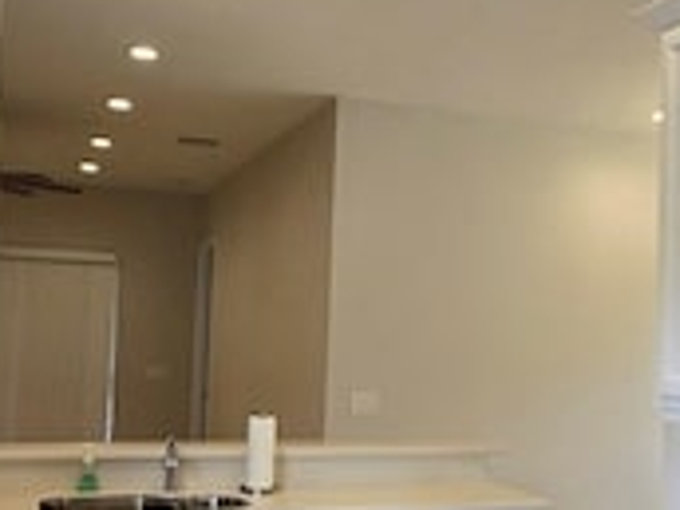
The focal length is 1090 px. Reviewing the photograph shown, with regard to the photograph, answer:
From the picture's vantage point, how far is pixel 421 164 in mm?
6092

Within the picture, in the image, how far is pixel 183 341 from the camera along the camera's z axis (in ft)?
29.3

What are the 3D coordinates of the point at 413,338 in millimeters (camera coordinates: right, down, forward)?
(428, 465, 5988)

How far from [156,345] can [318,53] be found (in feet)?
14.2

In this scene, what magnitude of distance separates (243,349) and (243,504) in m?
3.66

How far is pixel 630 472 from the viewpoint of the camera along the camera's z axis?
6.42 meters

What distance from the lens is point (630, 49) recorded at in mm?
4846

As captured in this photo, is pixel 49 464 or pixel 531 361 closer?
pixel 49 464

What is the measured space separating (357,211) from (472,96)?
34.4 inches

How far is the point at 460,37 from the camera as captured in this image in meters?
4.82

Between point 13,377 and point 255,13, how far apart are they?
16.2 feet

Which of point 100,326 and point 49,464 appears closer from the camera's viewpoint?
point 49,464

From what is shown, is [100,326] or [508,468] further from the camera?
[100,326]

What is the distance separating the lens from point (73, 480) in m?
4.06

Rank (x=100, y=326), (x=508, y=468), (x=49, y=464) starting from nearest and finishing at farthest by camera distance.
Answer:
1. (x=49, y=464)
2. (x=508, y=468)
3. (x=100, y=326)

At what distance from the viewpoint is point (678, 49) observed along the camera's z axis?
104 inches

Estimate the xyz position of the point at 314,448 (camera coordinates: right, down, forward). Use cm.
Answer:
(-8, 76, 426)

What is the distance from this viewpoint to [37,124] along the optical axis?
697 centimetres

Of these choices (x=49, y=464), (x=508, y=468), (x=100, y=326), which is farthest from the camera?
(x=100, y=326)

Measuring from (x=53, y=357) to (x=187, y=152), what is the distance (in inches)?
86.3

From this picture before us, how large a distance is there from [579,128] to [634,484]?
7.17ft

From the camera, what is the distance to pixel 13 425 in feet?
28.6

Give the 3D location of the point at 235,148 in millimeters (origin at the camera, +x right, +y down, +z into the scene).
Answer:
(-659, -701, 7408)
